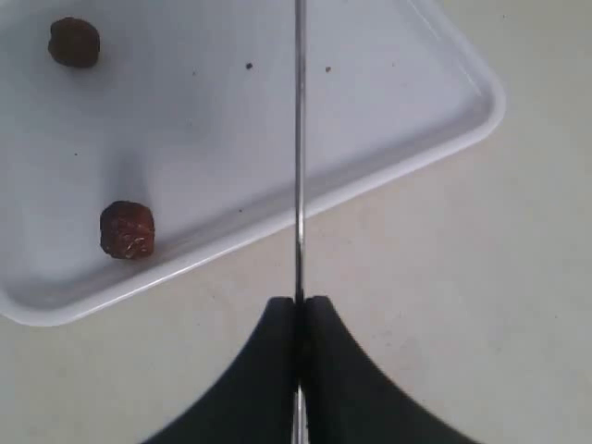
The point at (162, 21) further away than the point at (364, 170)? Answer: Yes
